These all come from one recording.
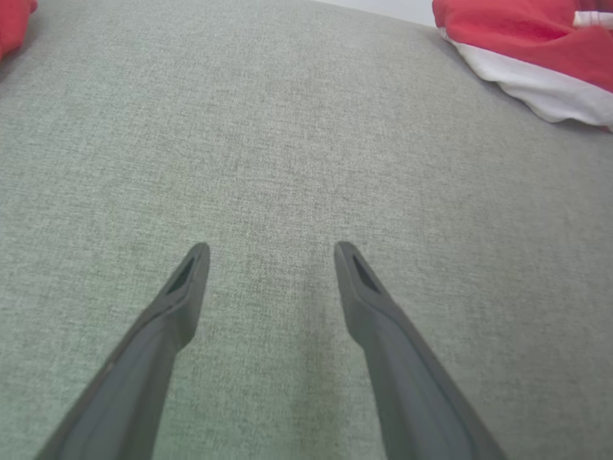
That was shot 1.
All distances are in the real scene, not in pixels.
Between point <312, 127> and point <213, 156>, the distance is 61 millimeters.
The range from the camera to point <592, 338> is 150 millimeters.
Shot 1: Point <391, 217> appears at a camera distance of 157 millimeters.
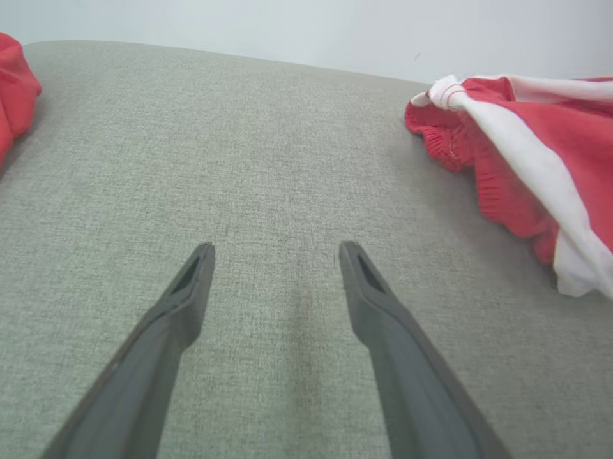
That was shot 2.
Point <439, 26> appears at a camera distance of 574 millimeters.
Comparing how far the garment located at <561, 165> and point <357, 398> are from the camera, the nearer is point <357, 398>.
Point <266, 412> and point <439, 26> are 677 millimeters apart.
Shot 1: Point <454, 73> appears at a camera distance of 262 millimeters.
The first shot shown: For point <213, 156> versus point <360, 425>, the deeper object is point <213, 156>.
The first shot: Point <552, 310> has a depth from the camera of 152 millimeters.
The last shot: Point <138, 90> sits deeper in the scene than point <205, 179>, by 65 millimeters.
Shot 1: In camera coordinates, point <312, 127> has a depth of 180 millimeters.
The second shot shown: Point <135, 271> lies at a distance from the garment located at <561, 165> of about 223 millimeters.
